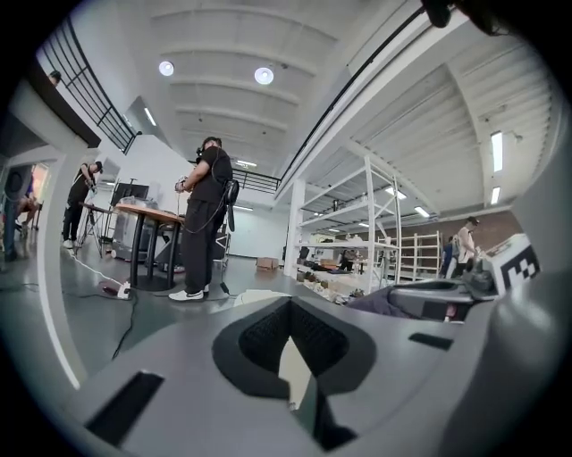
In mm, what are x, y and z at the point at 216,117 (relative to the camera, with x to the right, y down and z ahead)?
(-3121, -4968, 4526)

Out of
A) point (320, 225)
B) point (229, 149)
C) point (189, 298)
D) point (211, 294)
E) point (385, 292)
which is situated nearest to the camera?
point (385, 292)

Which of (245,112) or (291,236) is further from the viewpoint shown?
(245,112)

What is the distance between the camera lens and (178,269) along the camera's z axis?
171.1 cm

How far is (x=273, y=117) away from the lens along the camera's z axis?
4720 millimetres

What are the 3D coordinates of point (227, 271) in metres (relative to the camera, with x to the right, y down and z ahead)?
(-1.229, 0.874, 2.568)

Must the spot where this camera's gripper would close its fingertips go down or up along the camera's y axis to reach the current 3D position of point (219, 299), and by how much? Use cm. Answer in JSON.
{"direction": "down", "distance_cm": 66.2}

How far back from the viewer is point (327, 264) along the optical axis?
7.479 ft

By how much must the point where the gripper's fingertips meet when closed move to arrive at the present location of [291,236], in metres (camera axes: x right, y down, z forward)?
(0.092, 0.101, 2.947)

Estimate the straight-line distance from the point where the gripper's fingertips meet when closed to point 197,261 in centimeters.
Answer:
124.2

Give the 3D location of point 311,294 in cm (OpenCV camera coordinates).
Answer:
(34.0, 92.0, 178.7)

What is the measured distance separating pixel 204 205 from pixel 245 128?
6.258 m

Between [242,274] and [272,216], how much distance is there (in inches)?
167.96

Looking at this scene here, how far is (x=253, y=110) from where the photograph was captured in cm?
437.7

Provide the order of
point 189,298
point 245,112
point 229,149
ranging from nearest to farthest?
point 189,298
point 245,112
point 229,149

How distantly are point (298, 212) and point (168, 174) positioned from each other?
3.850 metres

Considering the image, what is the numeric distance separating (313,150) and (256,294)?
9.365 feet

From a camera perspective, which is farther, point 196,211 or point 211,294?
point 211,294

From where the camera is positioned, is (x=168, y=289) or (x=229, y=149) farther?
(x=229, y=149)

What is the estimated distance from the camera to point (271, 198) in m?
5.560

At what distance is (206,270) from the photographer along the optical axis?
110.4cm

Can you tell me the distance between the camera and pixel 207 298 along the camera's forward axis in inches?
45.19

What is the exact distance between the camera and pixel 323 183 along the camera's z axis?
12.382 feet

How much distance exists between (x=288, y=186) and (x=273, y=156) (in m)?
4.241

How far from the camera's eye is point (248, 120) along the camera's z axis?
191.38 inches

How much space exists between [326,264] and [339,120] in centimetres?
241.7

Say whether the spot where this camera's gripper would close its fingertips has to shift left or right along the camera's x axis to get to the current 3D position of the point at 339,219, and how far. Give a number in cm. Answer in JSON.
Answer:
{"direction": "right", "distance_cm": 80.9}
